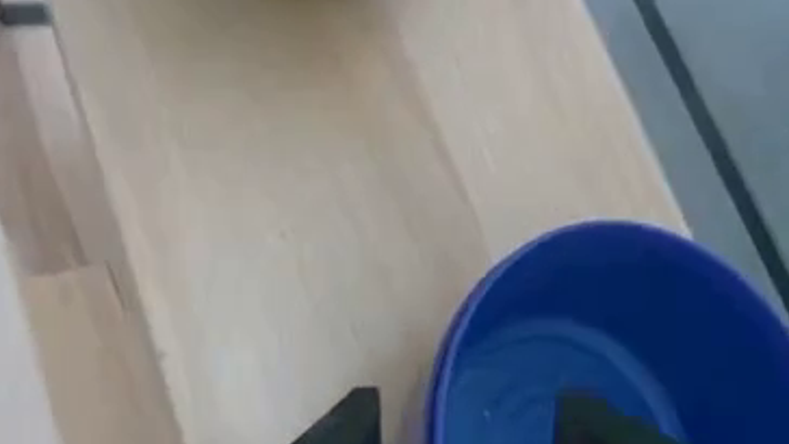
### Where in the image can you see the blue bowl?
(725, 373)

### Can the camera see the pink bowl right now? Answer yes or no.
no

